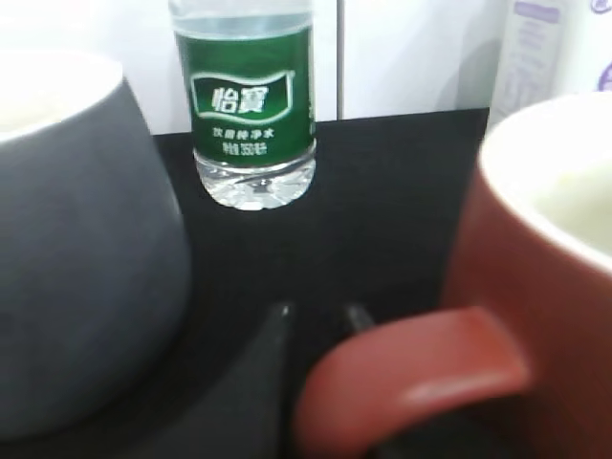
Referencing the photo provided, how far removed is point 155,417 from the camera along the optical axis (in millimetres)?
134

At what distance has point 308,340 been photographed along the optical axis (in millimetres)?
156

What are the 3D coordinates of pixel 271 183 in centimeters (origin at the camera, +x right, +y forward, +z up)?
(-1.6, 21.7, 1.4)

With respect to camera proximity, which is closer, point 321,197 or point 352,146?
point 321,197

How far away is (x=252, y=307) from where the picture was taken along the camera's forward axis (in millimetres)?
169

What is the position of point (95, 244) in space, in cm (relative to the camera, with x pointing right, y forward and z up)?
(-5.1, 11.4, -0.7)

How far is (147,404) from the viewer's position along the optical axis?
0.14 meters

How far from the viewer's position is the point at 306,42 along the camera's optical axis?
19.6 cm

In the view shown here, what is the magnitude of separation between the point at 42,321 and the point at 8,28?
0.707ft

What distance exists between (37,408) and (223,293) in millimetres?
70

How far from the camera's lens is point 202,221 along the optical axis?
0.22 m

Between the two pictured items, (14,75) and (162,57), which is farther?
(162,57)

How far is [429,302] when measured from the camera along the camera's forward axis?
0.555 ft

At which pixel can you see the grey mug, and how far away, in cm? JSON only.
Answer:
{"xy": [81, 249], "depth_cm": 11.2}

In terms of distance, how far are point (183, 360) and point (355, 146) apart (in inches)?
6.59

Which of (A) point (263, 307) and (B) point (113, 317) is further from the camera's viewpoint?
(A) point (263, 307)

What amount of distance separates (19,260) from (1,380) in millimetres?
32

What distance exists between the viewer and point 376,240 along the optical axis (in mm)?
201

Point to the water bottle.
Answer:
(253, 100)
